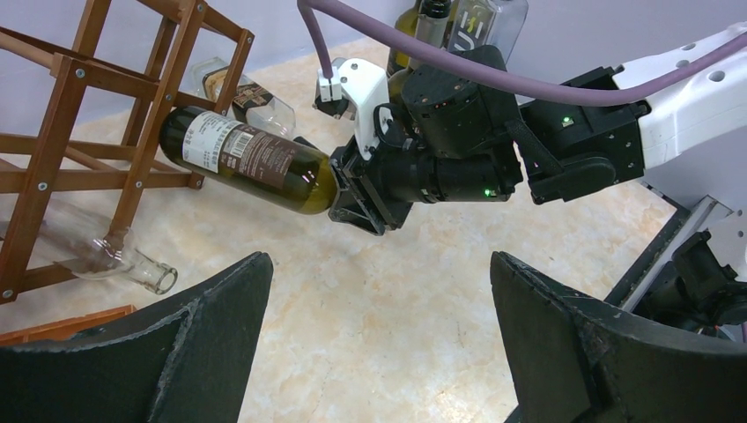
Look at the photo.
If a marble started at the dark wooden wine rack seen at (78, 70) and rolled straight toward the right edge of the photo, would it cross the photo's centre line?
Yes.
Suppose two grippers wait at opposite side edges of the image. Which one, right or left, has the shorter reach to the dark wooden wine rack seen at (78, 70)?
Left.
